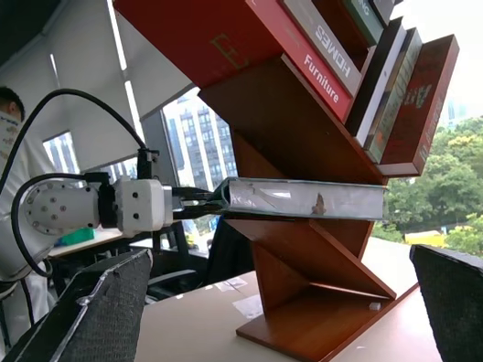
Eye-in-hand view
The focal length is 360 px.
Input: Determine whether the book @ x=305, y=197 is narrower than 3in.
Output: Yep
